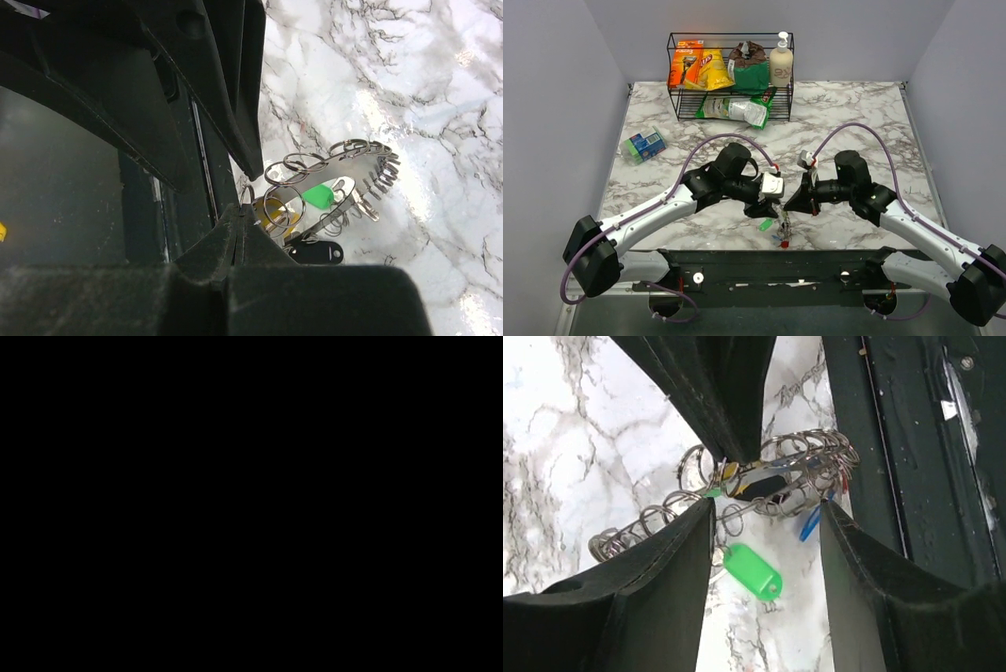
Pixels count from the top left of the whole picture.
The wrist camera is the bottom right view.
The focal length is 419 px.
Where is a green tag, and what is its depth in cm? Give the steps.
Location: (751, 571)
Edge pixels: (726, 548), (779, 595)
Apparent span = √((779 - 726)² + (595 - 548)²) = 71 px
Physical span ≈ 5.1 cm
Distance from the camera = focal length × physical span / apparent span = 419 × 5.1 / 71 = 30.1 cm
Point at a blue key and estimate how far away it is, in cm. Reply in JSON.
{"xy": [810, 525], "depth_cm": 30.7}
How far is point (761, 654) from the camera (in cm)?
28.9
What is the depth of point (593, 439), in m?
0.32
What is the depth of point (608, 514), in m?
0.31
